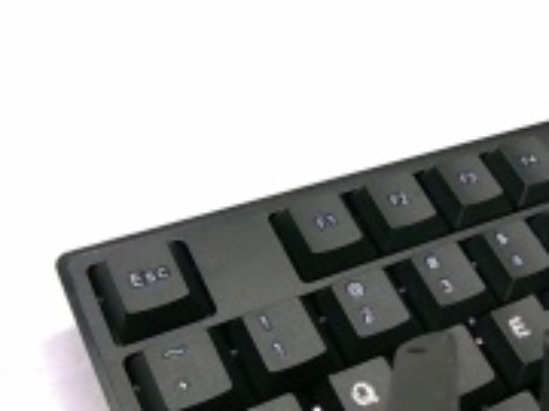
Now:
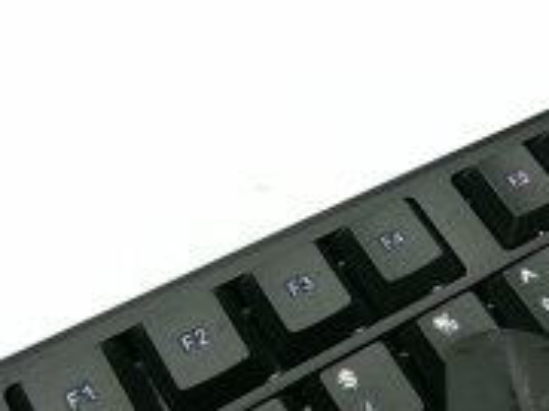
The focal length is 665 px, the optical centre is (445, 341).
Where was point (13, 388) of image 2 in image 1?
[276, 214]
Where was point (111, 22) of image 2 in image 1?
[303, 11]
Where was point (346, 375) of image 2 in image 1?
[501, 236]
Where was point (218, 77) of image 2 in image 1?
[381, 58]
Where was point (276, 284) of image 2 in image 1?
[452, 176]
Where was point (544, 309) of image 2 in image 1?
out of view
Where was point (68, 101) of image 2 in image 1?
[275, 59]
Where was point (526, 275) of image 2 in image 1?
out of view
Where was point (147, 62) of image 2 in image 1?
[330, 41]
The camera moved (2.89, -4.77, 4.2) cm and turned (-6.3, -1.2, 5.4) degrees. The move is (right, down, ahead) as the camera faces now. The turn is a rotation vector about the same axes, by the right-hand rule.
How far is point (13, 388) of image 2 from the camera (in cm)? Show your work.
Same point in image 1: (276, 214)
Lens distortion: small
With the camera's turn undone = (276, 214) rotated by (6.3, 1.2, -5.4) degrees = (272, 154)
Disparity in x = 272 - 13 = 259 px
Pixels from centre = 272 - 445 = -173 px
Depth = (focal length × move right - pixels from centre × move ahead) / disparity = (665 × 2.89 - (-173) × 4.2) / 259 = (1921.85 - (-726.6)) / 259 = 2648.45 / 259 = 10.2 cm
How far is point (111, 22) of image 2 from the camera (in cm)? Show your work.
Same point in image 1: (303, 11)
Lens distortion: small
With the camera's turn undone = (303, 11) rotated by (6.3, 1.2, -5.4) degrees = (273, -68)
Disparity in x = 273 - 111 = 162 px
Pixels from centre = 273 - 445 = -172 px
Depth = (focal length × move right - pixels from centre × move ahead) / disparity = (665 × 2.89 - (-172) × 4.2) / 162 = (1921.85 - (-722.4)) / 162 = 2644.25 / 162 = 16.3 cm
